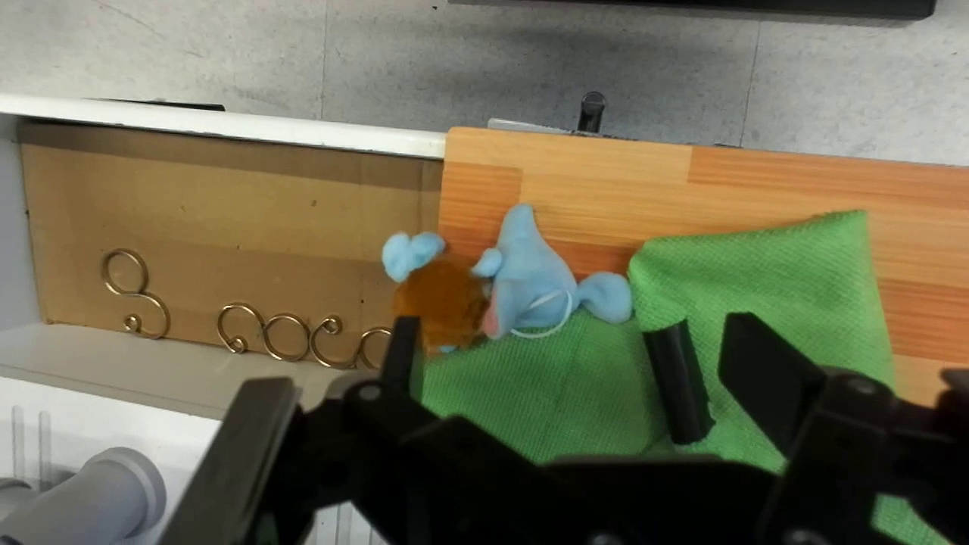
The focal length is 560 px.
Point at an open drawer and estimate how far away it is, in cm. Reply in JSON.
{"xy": [250, 204], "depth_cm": 39.2}
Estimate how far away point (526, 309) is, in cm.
22.3
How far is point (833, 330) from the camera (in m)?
0.218
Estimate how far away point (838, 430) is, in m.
0.094
